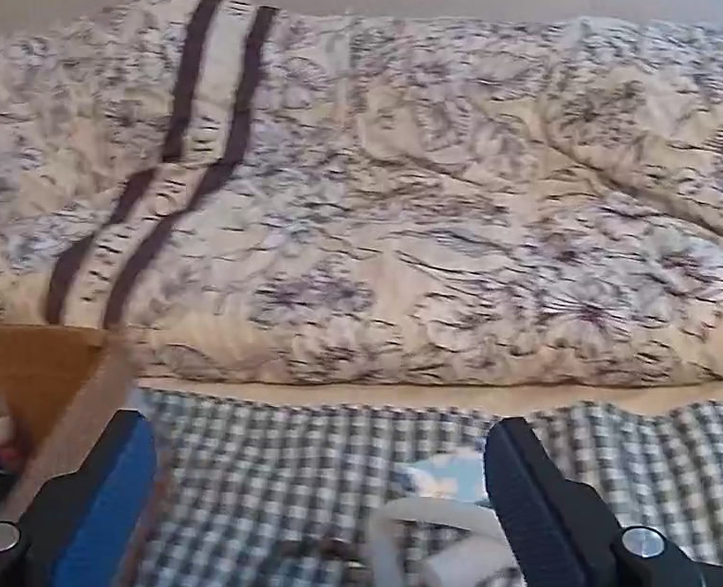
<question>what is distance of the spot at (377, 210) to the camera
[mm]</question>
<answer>671 millimeters.</answer>
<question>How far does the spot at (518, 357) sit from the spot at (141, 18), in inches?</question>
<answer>29.5 inches.</answer>
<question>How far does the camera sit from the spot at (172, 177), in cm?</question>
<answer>74.9 centimeters.</answer>
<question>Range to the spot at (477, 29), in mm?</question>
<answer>808 millimeters.</answer>
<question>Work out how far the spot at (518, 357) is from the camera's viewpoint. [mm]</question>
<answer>482 millimeters.</answer>
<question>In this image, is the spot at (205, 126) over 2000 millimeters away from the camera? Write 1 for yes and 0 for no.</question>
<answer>0</answer>
